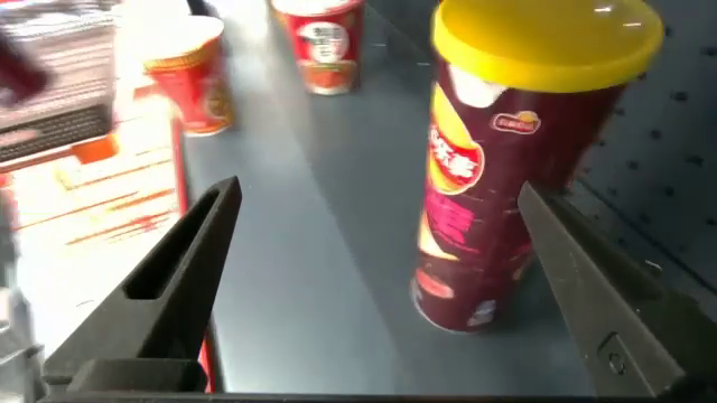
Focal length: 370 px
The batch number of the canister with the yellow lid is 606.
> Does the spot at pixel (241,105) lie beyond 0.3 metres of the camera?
Yes
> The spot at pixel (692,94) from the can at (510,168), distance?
0.133 metres
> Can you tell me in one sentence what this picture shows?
A dark red canister with a yellow lid stands on a grey surface between two dark gripper fingers, with red paper-cup-like containers blurred in the background.
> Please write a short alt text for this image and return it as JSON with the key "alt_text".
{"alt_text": "Gripper fingers on either side of a dark red canister with a yellow lid, on a grey surface with red cups behind it."}
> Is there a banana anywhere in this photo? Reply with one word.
No
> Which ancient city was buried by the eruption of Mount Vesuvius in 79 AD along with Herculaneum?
Pompeii was buried by that eruption along with Herculaneum.
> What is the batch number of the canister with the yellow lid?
The canister's batch number is 606.
